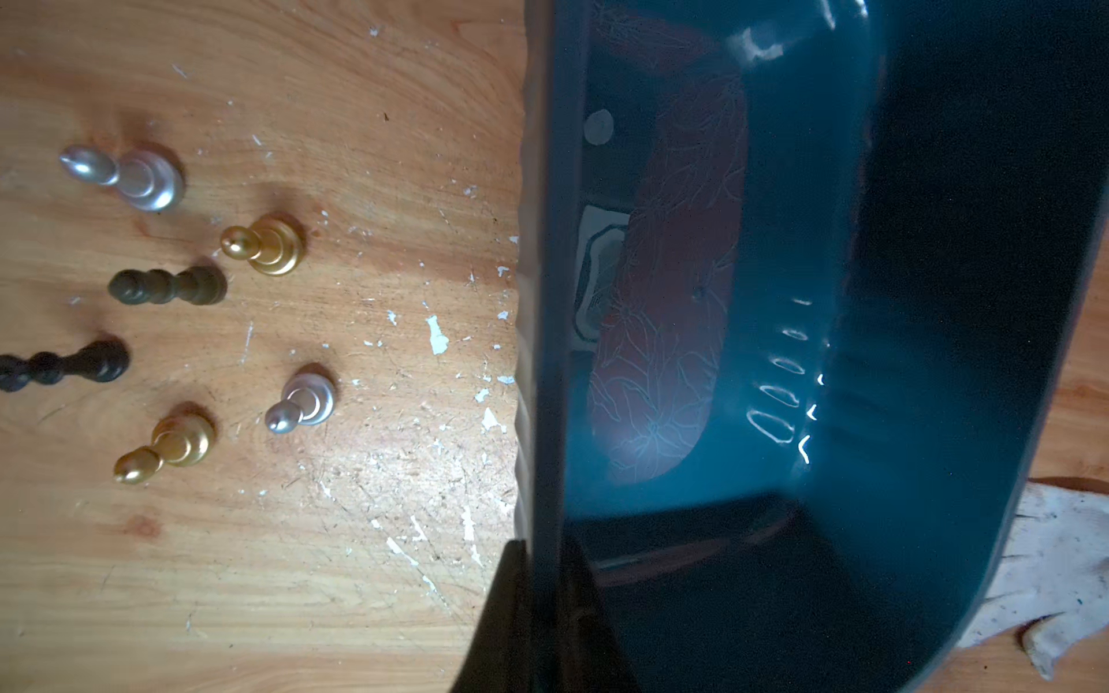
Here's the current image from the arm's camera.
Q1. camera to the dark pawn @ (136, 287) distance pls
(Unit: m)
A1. Approx. 0.149 m

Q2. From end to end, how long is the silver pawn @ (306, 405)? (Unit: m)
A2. Approx. 0.033 m

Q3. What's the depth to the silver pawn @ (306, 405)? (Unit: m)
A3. Approx. 0.193 m

